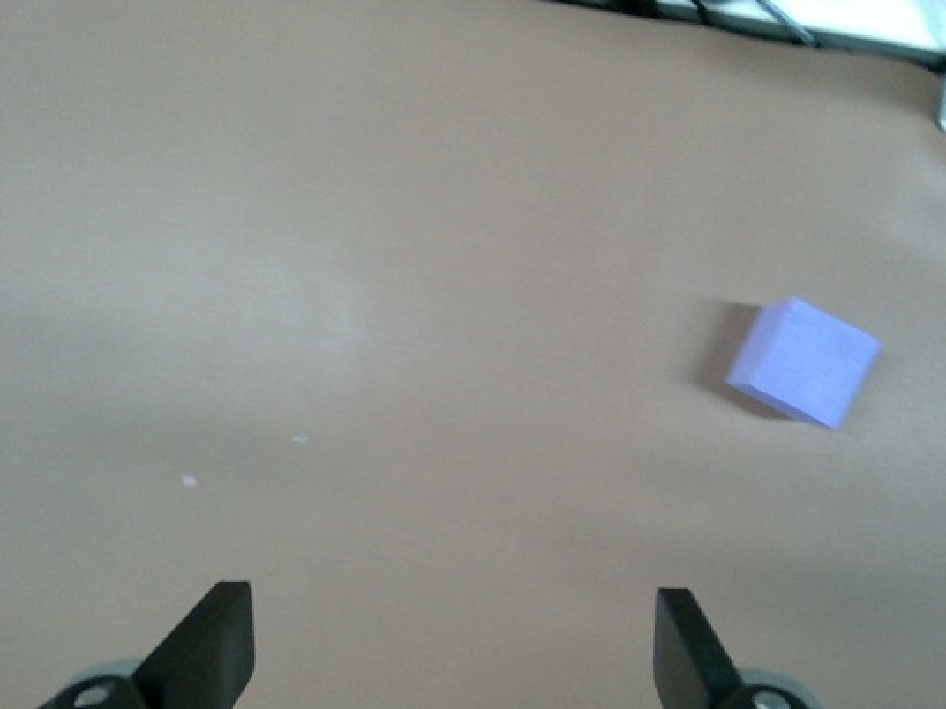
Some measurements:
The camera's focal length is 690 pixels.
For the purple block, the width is 7.8 centimeters.
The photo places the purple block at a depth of 42.4 centimeters.
